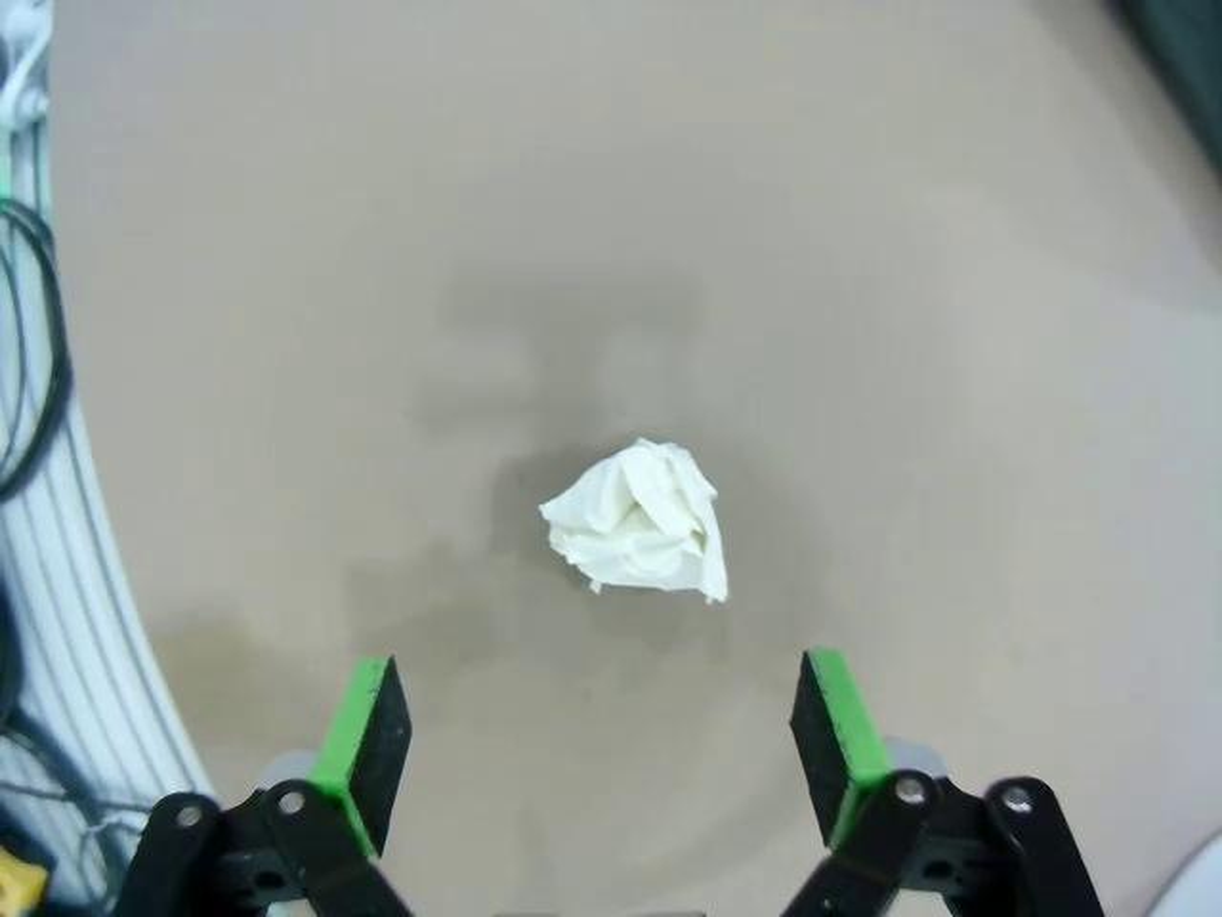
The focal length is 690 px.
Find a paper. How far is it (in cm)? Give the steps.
Pixel: (634, 524)
Endpoints: (547, 520), (715, 520)
Size in pixels = 715 - 547 = 168 px
Actual size ≈ 4.9 cm
Distance = focal length × actual size / size in pixels = 690 × 4.9 / 168 = 20.1 cm
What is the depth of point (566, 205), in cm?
20.9
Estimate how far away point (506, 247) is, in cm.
20.9
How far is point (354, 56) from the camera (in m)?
0.199
